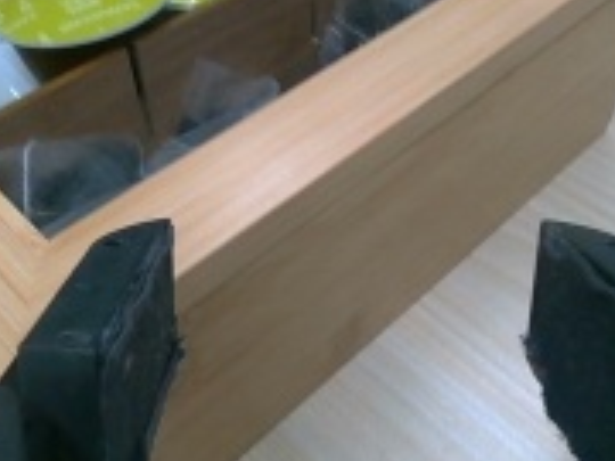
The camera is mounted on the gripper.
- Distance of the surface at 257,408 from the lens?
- About 19.0 centimeters
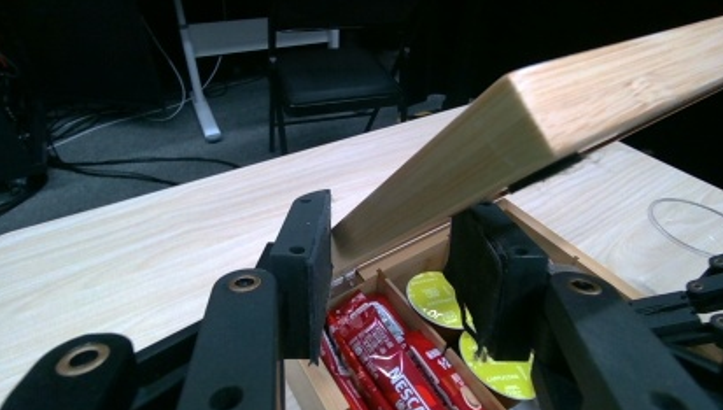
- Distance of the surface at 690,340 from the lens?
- About 21.1 centimeters
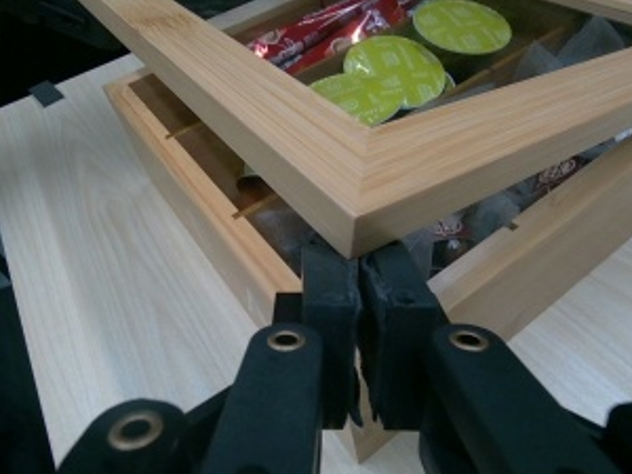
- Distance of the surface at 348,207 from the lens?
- About 8.4 centimeters
